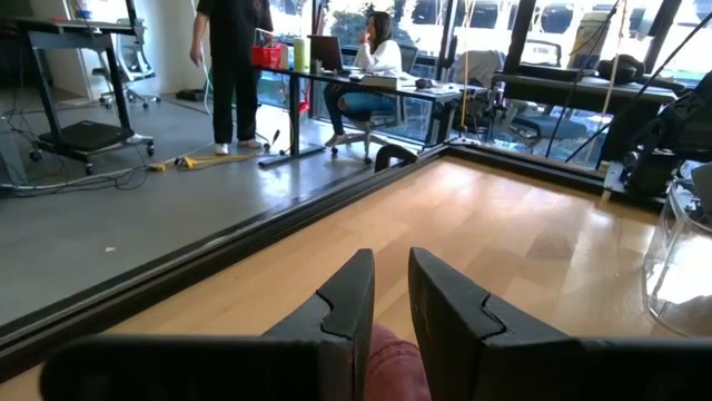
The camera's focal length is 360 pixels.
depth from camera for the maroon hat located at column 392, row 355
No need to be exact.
24 cm
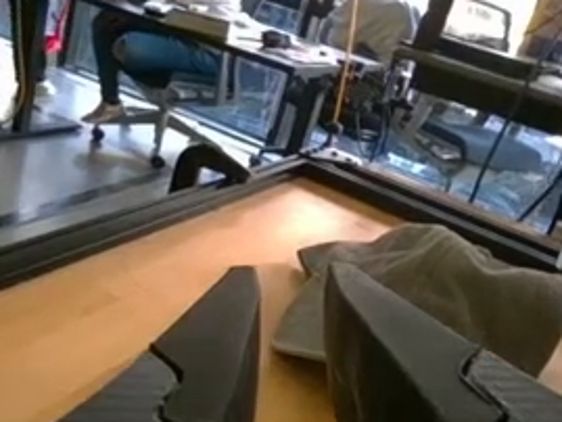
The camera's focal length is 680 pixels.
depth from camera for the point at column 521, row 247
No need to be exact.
79 cm
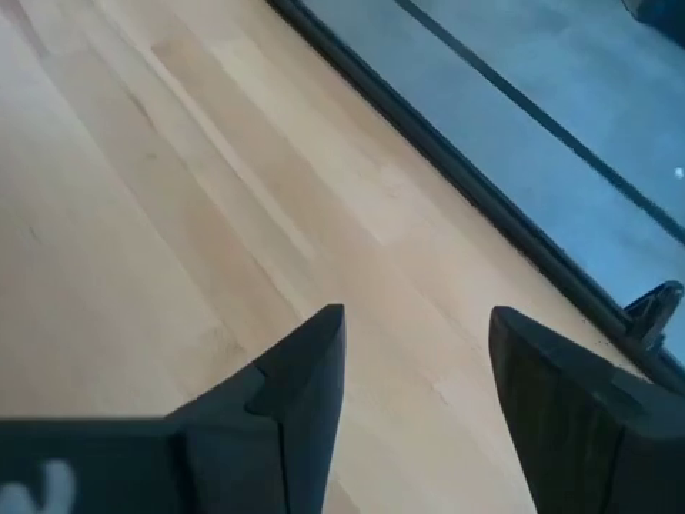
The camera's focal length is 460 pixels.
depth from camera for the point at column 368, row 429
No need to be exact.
32 cm
